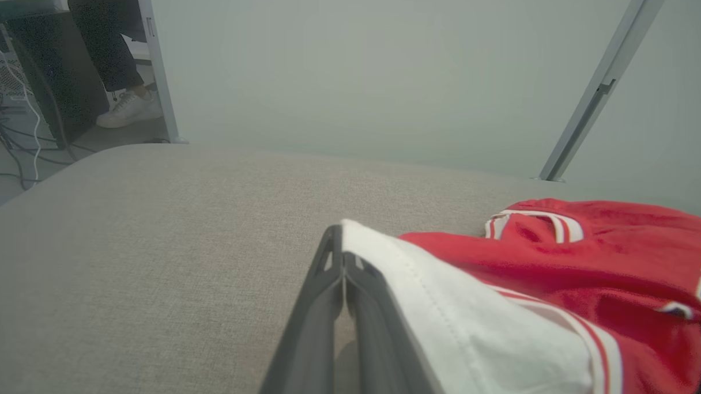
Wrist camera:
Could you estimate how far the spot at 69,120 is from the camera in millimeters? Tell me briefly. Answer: Looks like 1121 mm.
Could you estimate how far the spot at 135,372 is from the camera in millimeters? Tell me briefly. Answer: Looks like 154 mm.
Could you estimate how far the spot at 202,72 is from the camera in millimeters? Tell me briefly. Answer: Looks like 635 mm.
